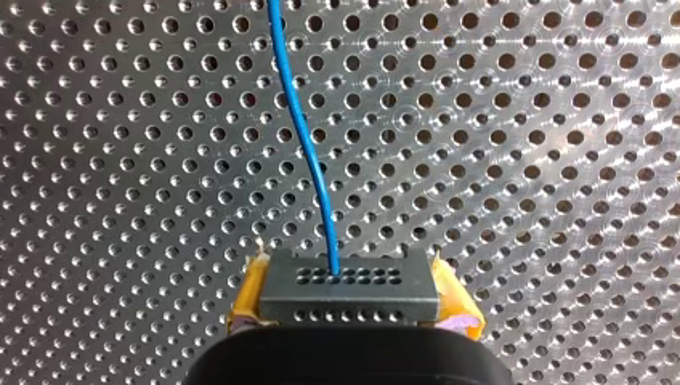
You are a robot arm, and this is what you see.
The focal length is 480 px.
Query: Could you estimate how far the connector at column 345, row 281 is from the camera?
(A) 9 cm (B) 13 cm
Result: B
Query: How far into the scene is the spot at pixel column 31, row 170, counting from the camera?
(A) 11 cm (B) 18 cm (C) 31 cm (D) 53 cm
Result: C
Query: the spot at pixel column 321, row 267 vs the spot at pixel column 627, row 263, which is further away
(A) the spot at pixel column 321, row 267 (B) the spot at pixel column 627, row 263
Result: B
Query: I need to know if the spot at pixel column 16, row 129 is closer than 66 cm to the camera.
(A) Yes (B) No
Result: A
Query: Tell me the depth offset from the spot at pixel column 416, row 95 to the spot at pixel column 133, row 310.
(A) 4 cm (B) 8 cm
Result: B
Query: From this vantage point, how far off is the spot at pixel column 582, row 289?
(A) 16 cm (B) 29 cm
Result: B
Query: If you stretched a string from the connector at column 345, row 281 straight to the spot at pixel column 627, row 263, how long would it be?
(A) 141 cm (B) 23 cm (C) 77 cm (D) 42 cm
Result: B
